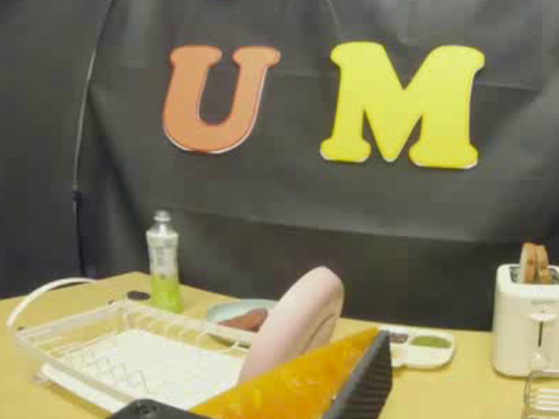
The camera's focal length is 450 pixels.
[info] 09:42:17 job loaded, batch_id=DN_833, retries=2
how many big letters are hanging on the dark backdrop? two letters
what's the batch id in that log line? the batch id is DN_833.
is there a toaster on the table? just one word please yes
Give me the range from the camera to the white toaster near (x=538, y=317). 52.1 cm.
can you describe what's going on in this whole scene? a light wooden table is set up like a little kitchen, with a white dish rack, a pink dish, a bottle of green liquid and a white toaster on it. behind it hangs a black cloth with a big orange u and a yellow m. part of an orange and black gripper pokes in at the bottom.
